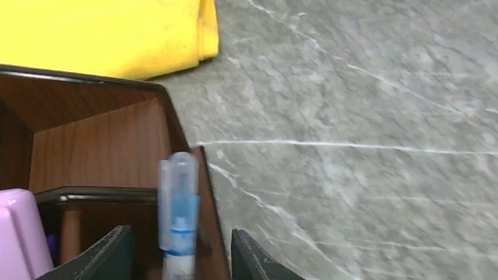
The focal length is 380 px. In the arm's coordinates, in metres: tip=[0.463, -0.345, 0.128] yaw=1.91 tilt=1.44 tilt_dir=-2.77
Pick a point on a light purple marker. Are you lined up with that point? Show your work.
Light purple marker: pixel (6, 216)
Where the gripper would land if it went straight down: (192, 252)
Offset right in the picture ≈ -0.060 m
Offset up in the picture ≈ 0.002 m
Picture right, in the arm's axes = (cos(yaw), sin(yaw)) = (cos(1.91), sin(1.91)) = (-0.333, 0.943)
Picture up, in the arm's axes = (-sin(yaw), cos(yaw)) = (-0.943, -0.333)
Move = offset right × picture right + offset up × picture up = -0.060 × (-0.333, 0.943) + 0.002 × (-0.943, -0.333) = (0.018, -0.057) m
Goal = tip + move = (0.463, -0.345) + (0.018, -0.057) = (0.481, -0.402) m
Length of the move = √(0.018² + (-0.057)²) = 0.060 m
Lined up (within 0.02 m)? 0.060 ≥ 0.02, so no
